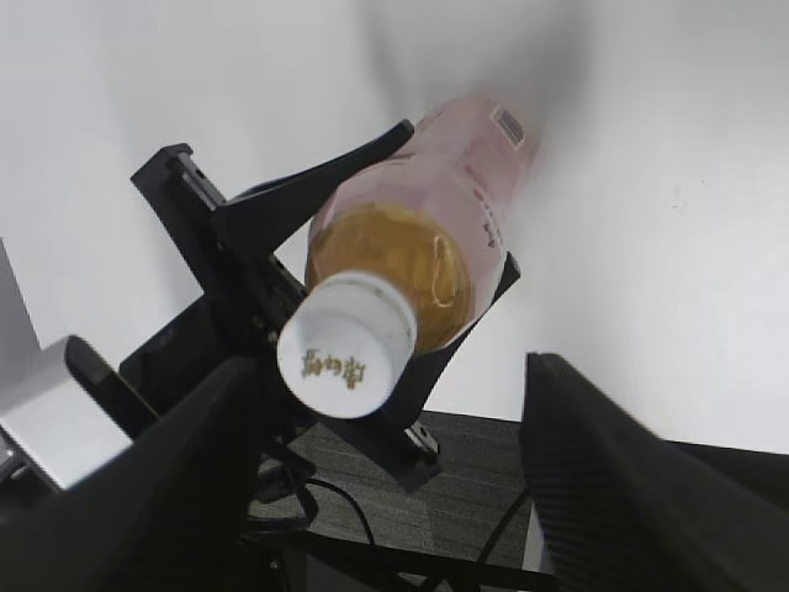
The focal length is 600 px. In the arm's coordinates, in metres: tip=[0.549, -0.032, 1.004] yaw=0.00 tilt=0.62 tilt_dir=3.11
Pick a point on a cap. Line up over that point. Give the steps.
Cap: at (347, 345)
Going straight down, the gripper lands at: (659, 171)
Offset right in the picture ≈ -0.016 m
Offset up in the picture ≈ 0.004 m
Picture right, in the arm's axes = (cos(yaw), sin(yaw)) = (cos(0.00), sin(0.00)) = (1.000, 0.000)
Picture up, in the arm's axes = (-sin(yaw), cos(yaw)) = (0.000, 1.000)
Move = offset right × picture right + offset up × picture up = -0.016 × (1.000, 0.000) + 0.004 × (0.000, 1.000) = (-0.016, 0.004) m
New position = tip + move = (0.549, -0.032) + (-0.016, 0.004) = (0.533, -0.028) m
Distance to move = √((-0.016)² + 0.004²) = 0.016 m
Already lined up (within 0.02 m)? 0.016 < 0.02, so yes
